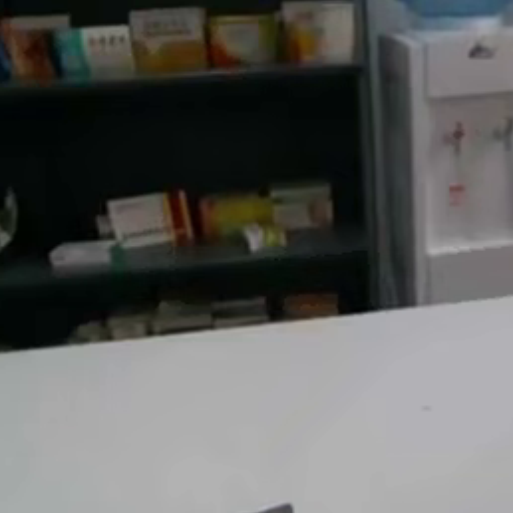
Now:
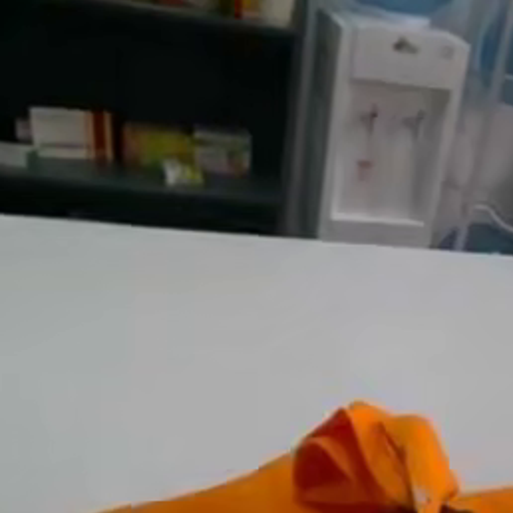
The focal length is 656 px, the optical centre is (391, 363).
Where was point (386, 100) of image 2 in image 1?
[470, 114]
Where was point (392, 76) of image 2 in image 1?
[472, 88]
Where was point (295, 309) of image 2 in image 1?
[464, 414]
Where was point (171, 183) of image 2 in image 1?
[255, 249]
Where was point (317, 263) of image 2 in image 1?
[470, 335]
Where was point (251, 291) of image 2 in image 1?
[396, 396]
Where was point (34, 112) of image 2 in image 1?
[112, 205]
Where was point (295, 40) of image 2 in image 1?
[360, 73]
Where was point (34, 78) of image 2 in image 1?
[113, 169]
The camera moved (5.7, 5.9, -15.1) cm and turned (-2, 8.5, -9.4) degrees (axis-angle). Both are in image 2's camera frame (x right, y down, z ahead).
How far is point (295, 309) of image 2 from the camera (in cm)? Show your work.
In image 1: (464, 414)
Lens distortion: small
With the camera's turn undone = (464, 414) rotated by (2, -8.5, 9.4) degrees = (359, 394)
Parallax in y = 394 − 309 = 85 px
Pixels from centre = 394 − 363 = 31 px
Depth = (focal length × move down − pixels from centre × move ahead) / parallax = (656 × 5.9 − 31 × (-15.1)) / 85 = (3870.4 − (-468.1)) / 85 = 4338.5 / 85 = 51.0 cm
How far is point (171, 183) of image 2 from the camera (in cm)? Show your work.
In image 1: (255, 249)
Lens distortion: small
With the camera's turn undone = (255, 249) rotated by (2, -8.5, 9.4) degrees = (172, 190)
Parallax in y = 190 − 183 = 7 px, too small to triangulate
Depth ≈ 155.8 cm
